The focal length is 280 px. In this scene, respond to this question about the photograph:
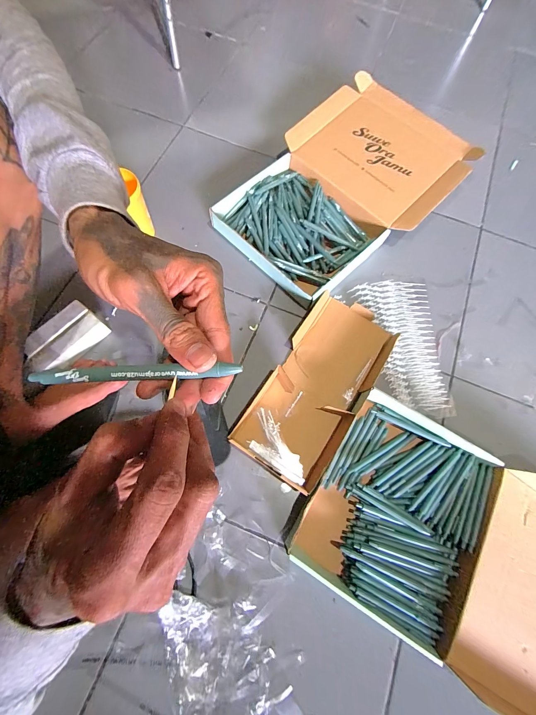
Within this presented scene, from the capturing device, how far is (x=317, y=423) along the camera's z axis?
0.525 meters

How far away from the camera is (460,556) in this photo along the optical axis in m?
0.433

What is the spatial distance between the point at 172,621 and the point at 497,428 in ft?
2.055

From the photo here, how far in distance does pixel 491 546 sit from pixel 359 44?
1.347 m

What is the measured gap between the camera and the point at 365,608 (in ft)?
1.301

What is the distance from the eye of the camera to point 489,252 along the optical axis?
65.3cm

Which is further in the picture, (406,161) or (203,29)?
(203,29)

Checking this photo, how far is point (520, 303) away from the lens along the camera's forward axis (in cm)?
61.9

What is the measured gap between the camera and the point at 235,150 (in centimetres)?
73.0

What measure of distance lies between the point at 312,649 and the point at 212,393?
1.623 feet

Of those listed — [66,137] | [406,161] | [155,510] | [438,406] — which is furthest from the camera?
[406,161]

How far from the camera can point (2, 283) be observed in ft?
0.948

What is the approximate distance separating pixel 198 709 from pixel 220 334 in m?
0.526

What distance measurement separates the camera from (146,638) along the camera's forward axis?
413mm

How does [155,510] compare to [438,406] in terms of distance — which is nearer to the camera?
[155,510]

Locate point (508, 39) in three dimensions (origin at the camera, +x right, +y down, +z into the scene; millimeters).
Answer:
(754, -998, 881)

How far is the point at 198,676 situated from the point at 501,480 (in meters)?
0.541

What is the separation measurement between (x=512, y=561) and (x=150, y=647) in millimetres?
557

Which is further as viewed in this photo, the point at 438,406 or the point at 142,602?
the point at 438,406

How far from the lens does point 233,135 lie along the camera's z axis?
73.2 centimetres

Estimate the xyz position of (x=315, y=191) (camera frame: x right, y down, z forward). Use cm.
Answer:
(10.8, -38.2, 64.7)

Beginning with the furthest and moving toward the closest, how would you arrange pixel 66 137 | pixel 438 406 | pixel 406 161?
1. pixel 406 161
2. pixel 438 406
3. pixel 66 137

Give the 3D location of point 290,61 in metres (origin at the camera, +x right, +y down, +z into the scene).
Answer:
(0.065, -0.874, 0.829)
